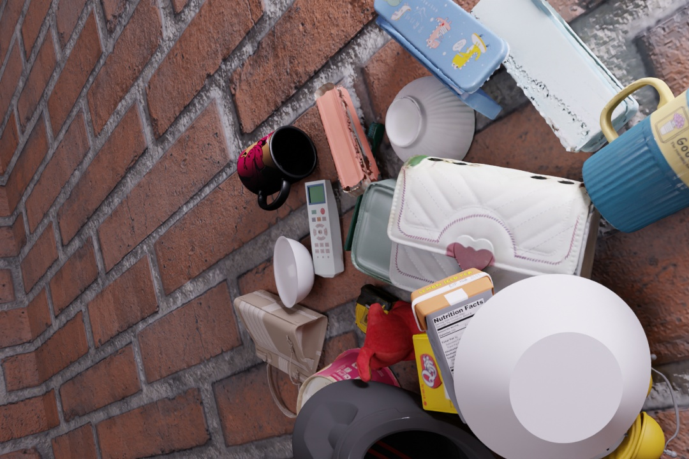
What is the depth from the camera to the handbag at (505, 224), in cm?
58.6
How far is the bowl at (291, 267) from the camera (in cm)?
90.5
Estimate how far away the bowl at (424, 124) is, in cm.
69.4
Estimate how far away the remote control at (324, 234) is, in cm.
86.6
